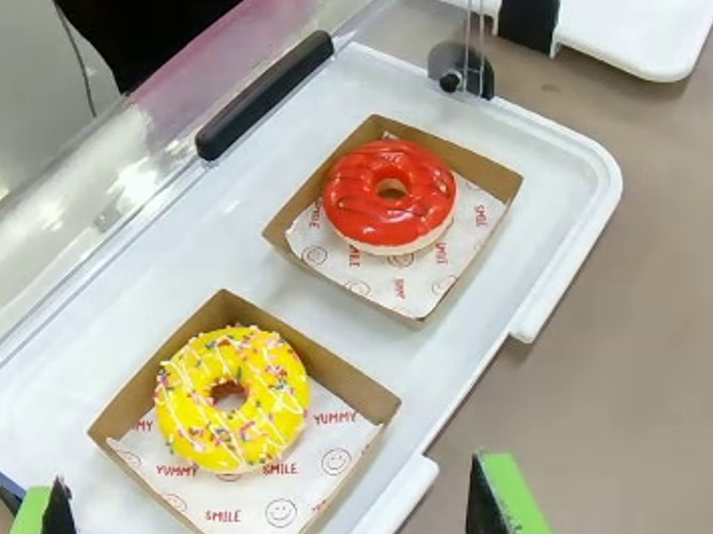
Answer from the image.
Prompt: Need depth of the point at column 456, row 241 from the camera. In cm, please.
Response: Seen from the camera, the point at column 456, row 241 lies at a depth of 50.9 centimetres.

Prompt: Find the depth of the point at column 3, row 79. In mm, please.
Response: Measured from the camera, the point at column 3, row 79 is 2109 millimetres away.

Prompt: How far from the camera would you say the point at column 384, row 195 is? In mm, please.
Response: In this image, the depth of the point at column 384, row 195 is roughly 510 millimetres.

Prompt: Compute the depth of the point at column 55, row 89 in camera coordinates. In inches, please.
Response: The distance between the lens and the point at column 55, row 89 is 80.8 inches.

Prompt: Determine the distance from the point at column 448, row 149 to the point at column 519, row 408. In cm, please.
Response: Measured in 3D, the distance from the point at column 448, row 149 to the point at column 519, row 408 is 19.7 centimetres.

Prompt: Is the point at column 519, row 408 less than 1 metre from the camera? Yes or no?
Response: yes

